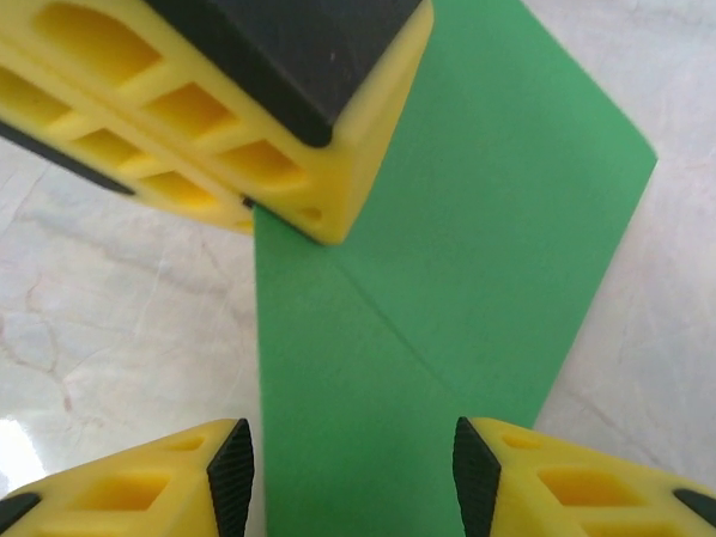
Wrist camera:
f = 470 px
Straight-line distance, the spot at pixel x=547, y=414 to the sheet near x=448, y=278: 4.6 cm.
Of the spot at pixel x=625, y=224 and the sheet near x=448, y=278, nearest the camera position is the sheet near x=448, y=278.
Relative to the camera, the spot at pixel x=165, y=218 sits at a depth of 13.7 cm.
